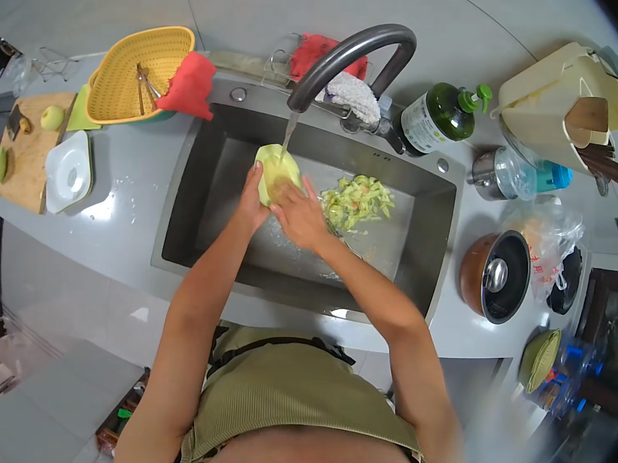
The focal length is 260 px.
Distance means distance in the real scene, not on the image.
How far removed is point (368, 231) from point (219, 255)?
487 millimetres

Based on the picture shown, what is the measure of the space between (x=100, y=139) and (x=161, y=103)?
0.24 metres

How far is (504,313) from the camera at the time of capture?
50.3 cm

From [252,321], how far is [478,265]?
51.8 cm

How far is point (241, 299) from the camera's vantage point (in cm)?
50.5

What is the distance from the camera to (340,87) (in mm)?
348

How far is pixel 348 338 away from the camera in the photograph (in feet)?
1.74

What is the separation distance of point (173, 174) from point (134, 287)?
0.26m

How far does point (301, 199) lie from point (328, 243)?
9.8cm

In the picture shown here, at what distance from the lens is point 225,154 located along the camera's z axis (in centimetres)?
67.2

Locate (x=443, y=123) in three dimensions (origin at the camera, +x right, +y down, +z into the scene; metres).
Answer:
(0.240, -0.189, 0.376)

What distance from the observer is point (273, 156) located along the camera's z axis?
0.50 meters

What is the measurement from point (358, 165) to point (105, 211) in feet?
2.24

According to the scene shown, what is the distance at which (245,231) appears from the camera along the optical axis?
1.471 ft

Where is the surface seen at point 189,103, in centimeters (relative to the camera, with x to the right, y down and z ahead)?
(-21.7, -24.2, 39.4)

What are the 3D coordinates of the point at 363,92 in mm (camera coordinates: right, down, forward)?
(91, -221, 357)

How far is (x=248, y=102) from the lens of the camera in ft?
1.61

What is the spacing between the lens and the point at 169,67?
17.46 inches
